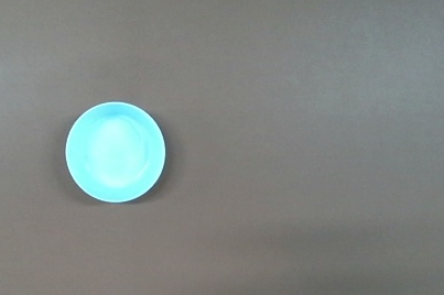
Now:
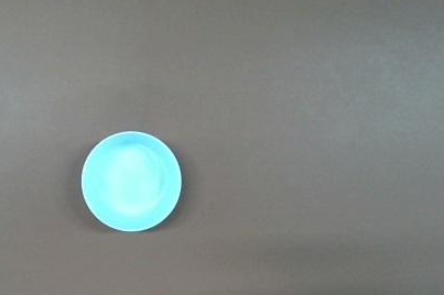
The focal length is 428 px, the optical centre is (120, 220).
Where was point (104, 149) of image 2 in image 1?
[88, 120]
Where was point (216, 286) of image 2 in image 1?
[202, 257]
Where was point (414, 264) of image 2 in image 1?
[396, 232]
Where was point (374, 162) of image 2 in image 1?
[356, 130]
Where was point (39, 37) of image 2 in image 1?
[20, 9]
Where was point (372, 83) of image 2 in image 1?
[355, 50]
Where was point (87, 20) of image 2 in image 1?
out of view
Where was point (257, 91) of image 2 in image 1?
[240, 61]
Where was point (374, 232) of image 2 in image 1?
[357, 201]
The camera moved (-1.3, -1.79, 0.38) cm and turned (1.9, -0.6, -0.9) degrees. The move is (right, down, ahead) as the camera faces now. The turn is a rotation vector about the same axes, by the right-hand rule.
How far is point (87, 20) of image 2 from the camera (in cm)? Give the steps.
Same point in image 1: out of view, so can't triangulate
Depth ≈ 52.9 cm
